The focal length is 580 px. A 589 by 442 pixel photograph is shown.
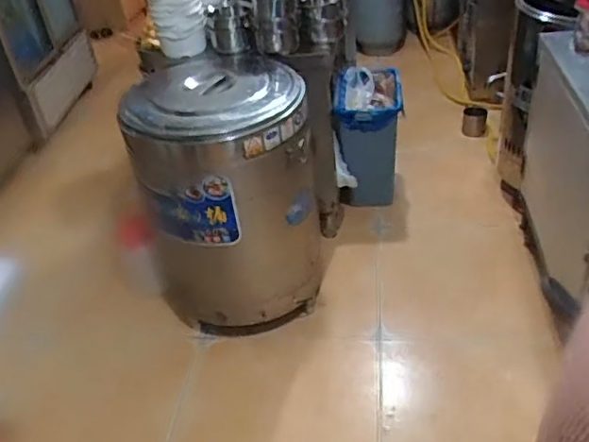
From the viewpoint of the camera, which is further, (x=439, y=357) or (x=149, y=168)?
(x=439, y=357)

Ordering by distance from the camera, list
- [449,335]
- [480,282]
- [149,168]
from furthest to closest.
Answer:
[480,282] > [449,335] > [149,168]

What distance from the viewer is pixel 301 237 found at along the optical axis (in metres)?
1.84

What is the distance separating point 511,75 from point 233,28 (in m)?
1.07

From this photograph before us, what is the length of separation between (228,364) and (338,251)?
73.0cm

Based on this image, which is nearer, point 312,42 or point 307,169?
point 307,169

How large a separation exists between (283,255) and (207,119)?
0.49m

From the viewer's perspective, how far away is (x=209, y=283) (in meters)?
1.81

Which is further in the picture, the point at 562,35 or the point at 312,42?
the point at 312,42

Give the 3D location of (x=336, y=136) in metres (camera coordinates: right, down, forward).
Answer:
(0.178, -0.358, 2.475)

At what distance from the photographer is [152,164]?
1.56m

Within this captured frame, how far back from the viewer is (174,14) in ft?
6.65

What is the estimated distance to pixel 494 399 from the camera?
5.729ft

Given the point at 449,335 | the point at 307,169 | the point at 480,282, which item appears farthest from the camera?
the point at 480,282

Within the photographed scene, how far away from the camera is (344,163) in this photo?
2.46 m

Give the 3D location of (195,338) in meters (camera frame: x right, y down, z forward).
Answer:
(-0.356, 0.424, 2.109)

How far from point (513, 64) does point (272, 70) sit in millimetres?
983

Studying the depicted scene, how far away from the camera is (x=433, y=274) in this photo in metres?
2.24

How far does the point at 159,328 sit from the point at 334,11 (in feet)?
4.57

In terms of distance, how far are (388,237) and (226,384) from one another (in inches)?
39.40

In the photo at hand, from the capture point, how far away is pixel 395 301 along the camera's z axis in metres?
2.10

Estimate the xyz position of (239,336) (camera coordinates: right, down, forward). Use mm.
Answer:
(-188, 394, 1993)

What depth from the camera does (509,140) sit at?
245.2 cm
